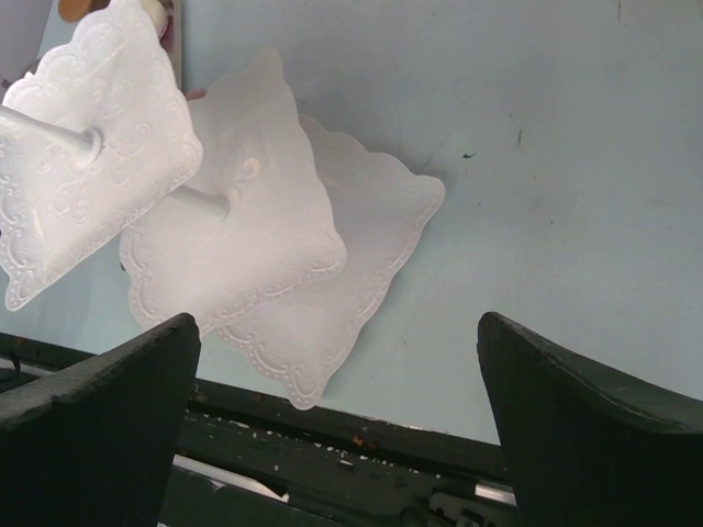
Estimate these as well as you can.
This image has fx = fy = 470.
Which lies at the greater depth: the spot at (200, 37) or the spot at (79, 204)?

The spot at (200, 37)

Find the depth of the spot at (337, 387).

45.0 centimetres

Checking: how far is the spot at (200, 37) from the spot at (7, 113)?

40.5 centimetres

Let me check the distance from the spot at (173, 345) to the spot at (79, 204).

18.4 centimetres

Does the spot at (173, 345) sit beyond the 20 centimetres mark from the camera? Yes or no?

No

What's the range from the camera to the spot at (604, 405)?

7.9 centimetres

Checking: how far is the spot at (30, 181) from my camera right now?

28.3 centimetres

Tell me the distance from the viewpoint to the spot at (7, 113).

28.0 centimetres

